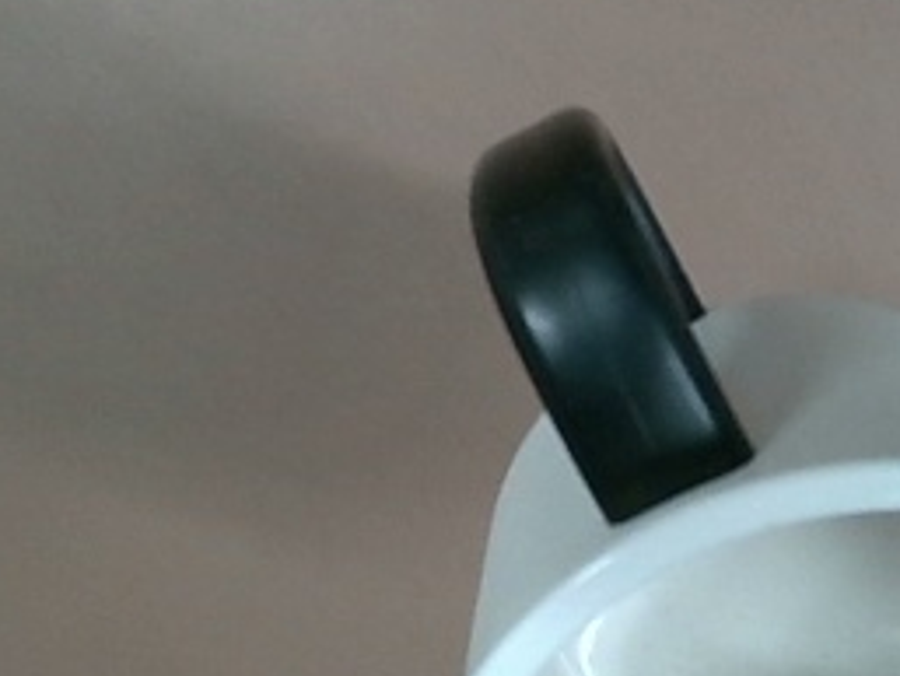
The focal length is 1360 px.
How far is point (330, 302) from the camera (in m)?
0.375
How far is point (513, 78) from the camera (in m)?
0.364
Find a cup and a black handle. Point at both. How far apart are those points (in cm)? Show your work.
Cup: pixel (842, 625), depth: about 19.5 cm
Black handle: pixel (600, 302), depth: about 12.1 cm
Offset in the image plane: about 6.0 cm
Depth offset = 19.5 - 12.1 = 7.4 cm
Distance = sqrt(offset in the image plane^2 + depth offset^2) = sqrt(6.0^2 + 7.4^2) = 9.5 cm
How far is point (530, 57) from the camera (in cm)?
36.2
